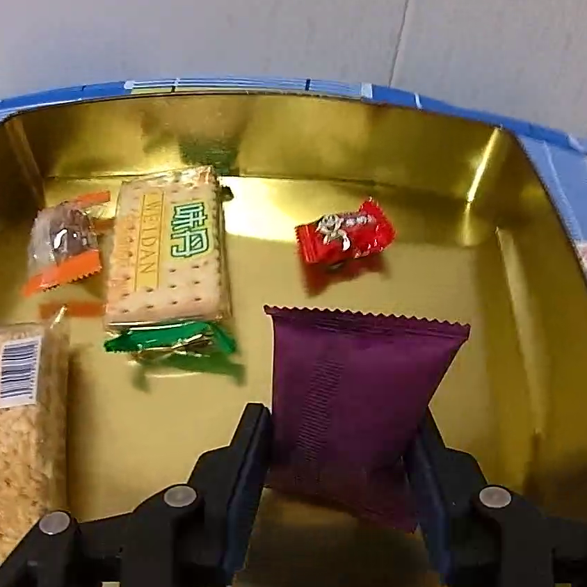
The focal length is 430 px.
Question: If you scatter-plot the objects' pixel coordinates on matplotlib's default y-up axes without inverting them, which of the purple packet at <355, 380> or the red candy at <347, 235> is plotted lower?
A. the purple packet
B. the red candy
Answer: B.

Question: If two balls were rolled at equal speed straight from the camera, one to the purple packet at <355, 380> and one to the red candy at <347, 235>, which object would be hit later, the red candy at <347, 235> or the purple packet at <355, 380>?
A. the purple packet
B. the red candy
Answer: B.

